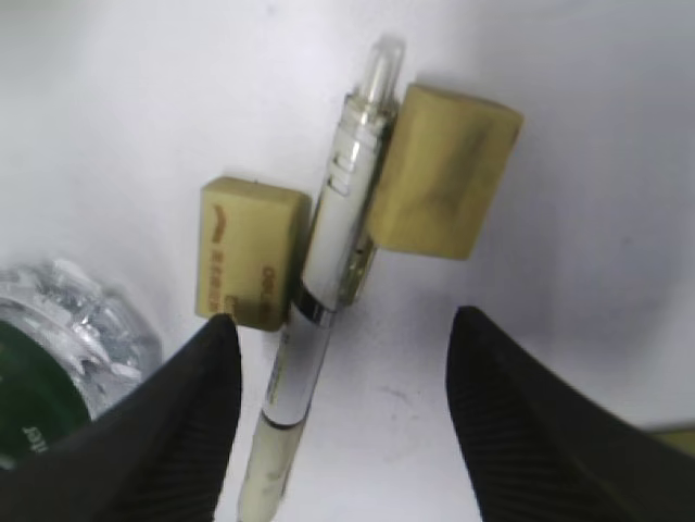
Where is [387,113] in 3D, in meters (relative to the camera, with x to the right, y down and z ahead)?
(0.008, -0.027, 0.111)

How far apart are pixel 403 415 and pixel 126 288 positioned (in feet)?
0.264

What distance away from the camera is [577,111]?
10.8 centimetres

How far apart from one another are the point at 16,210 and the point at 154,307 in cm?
4.2

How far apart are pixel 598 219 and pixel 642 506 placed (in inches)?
2.80

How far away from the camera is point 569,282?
12.1 centimetres

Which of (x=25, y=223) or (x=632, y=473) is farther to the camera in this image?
(x=25, y=223)

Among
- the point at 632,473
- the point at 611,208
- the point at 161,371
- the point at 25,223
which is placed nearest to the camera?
the point at 632,473

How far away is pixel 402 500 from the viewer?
15.3cm

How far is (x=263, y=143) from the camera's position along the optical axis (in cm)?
12.0

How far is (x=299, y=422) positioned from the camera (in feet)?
0.459

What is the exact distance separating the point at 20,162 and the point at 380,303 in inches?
3.74

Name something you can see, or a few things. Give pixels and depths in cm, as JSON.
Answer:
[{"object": "bottle", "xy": [43, 360], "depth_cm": 11.4}]

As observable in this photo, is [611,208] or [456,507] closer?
[611,208]

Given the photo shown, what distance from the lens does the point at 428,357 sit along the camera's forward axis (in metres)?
0.134

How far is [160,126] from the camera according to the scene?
4.83 inches

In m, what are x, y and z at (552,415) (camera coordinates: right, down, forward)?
(0.029, 0.025, 0.078)

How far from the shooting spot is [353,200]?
115mm
